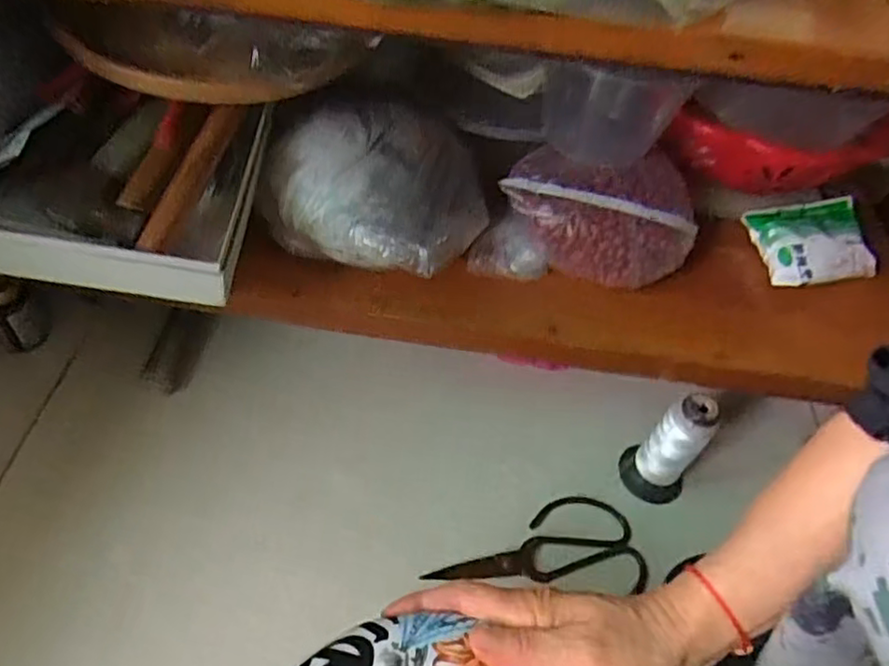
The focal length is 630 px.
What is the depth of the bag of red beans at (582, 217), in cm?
55.5
